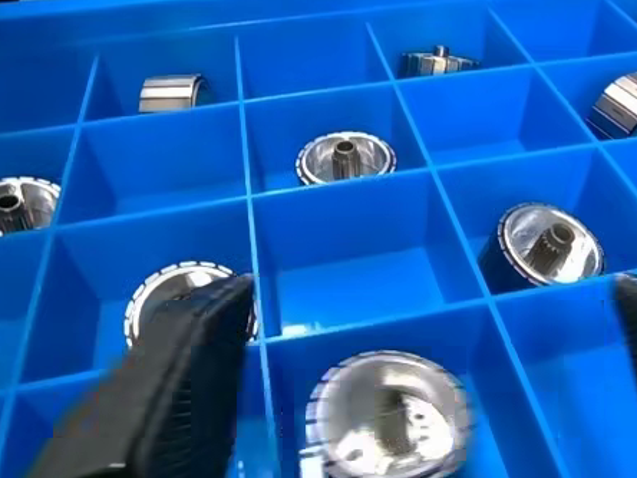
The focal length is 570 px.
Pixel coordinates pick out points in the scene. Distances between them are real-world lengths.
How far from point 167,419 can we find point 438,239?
119 millimetres

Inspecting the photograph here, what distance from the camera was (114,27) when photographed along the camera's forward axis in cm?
21.4

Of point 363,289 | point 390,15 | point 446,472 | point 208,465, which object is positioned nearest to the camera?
point 208,465

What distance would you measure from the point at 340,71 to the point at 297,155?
0.05 meters

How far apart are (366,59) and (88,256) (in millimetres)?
130

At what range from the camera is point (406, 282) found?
177 millimetres

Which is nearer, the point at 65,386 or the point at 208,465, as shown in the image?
the point at 208,465

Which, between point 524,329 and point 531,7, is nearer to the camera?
point 524,329

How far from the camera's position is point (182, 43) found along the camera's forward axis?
0.718 ft

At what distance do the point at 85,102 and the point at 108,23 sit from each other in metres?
0.04

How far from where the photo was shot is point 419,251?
0.18 meters

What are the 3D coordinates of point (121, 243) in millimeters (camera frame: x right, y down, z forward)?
(-56, 1, 167)

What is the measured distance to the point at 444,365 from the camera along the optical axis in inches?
5.82

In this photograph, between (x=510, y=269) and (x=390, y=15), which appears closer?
(x=510, y=269)

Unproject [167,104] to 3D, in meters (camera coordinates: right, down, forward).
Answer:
(-0.052, -0.047, 0.200)

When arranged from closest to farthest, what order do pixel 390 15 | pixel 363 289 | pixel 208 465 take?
pixel 208 465
pixel 363 289
pixel 390 15

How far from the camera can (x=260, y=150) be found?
20.2cm

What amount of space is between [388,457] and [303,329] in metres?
0.06

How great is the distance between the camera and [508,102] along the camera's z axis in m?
0.20

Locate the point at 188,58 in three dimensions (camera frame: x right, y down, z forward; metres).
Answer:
(-0.050, -0.070, 0.222)

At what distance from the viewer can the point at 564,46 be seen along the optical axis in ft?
0.76

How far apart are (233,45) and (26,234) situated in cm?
10.5

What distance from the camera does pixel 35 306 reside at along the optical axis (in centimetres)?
14.3
